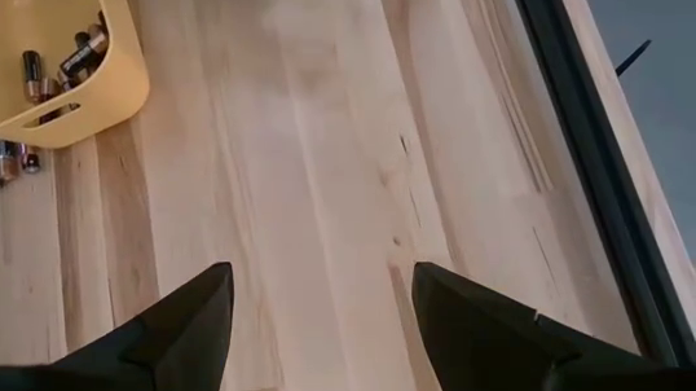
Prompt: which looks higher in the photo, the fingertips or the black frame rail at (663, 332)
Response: The fingertips

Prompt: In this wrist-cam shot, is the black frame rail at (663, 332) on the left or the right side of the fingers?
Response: Right

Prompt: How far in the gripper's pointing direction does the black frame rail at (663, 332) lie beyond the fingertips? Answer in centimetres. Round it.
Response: 11 centimetres

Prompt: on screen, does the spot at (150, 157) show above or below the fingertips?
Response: Above

